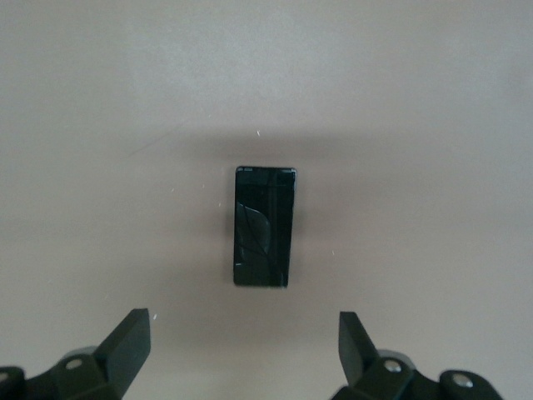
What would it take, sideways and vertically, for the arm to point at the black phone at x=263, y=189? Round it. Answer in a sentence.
Shift it 1 cm to the right and 5 cm up.
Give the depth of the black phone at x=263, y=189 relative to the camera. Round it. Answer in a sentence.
It's 38 cm away.
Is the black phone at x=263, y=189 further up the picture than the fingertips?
Yes.
